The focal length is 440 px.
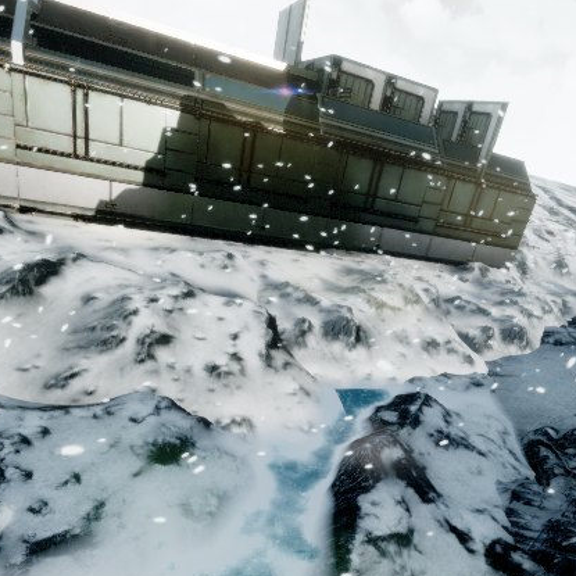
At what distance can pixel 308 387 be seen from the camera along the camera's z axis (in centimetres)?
742

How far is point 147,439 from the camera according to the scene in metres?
5.39

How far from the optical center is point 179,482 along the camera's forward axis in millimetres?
4993

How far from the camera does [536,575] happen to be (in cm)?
396

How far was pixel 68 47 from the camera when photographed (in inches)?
626

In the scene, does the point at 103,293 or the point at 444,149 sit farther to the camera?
the point at 444,149

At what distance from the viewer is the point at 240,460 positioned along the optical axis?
5.57 m

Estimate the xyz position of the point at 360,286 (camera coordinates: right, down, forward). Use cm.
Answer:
(164, 2, 984)

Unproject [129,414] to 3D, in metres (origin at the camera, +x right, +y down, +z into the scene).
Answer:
(-1.98, 1.63, 5.72)

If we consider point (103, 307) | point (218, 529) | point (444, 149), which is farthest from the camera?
point (444, 149)

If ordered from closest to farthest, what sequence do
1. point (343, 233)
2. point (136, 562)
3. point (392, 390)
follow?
point (136, 562)
point (392, 390)
point (343, 233)

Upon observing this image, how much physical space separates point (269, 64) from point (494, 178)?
7.70m

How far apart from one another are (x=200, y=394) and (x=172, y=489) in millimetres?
1709

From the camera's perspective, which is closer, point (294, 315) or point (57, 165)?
point (294, 315)

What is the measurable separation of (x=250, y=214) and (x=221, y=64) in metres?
4.24

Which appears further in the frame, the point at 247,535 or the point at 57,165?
the point at 57,165

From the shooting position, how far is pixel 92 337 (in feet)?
22.4

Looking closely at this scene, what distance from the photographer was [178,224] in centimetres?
1187

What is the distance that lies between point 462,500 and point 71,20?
13466mm

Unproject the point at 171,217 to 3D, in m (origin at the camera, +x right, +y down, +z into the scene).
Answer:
(-2.80, -1.65, 11.77)

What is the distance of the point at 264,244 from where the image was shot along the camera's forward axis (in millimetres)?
12613

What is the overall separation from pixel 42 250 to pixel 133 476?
17.8 feet

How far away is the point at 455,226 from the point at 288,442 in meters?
10.4
